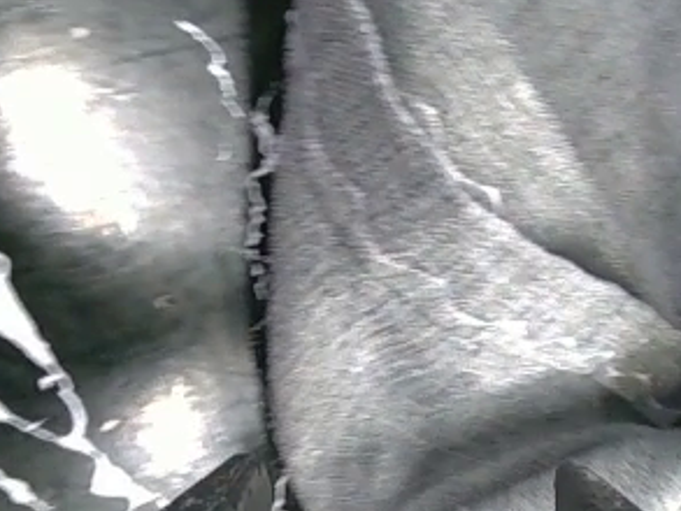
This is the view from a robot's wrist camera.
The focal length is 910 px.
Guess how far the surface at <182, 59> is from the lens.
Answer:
Approximately 172 millimeters.
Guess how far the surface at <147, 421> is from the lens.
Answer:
Approximately 179 millimeters.
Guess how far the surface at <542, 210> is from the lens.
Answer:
Approximately 192 millimeters.
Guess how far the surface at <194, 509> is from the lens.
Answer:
Approximately 114 millimeters.
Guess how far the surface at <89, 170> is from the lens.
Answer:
Approximately 167 millimeters.
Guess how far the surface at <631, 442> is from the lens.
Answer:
Approximately 213 millimeters.
